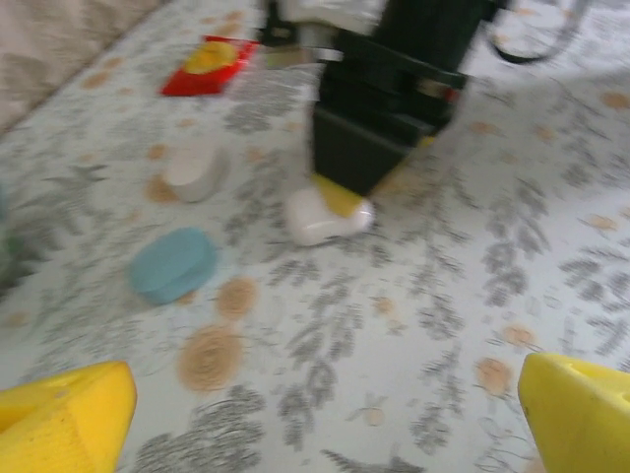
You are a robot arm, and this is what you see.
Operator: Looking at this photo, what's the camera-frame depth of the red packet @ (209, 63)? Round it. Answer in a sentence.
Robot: Relative to the camera, the red packet @ (209, 63) sits at a depth of 42 centimeters.
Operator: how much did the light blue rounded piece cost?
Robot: can't tell from the photo.
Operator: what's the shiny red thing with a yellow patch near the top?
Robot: it looks like a small packet or wrapper.
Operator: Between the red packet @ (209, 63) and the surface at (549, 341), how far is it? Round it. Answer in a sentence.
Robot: A straight line from the surface at (549, 341) to the red packet @ (209, 63) would be 41 centimeters long.
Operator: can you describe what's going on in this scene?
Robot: a black robotic arm or gripper with a yellow tip is reaching down to a small white object on a surface covered in a floral pattern. a few other small things lie nearby, including a blue rounded piece, another white piece and a red and yellow packet. yellow gripper fingers poke in at the bottom corners.
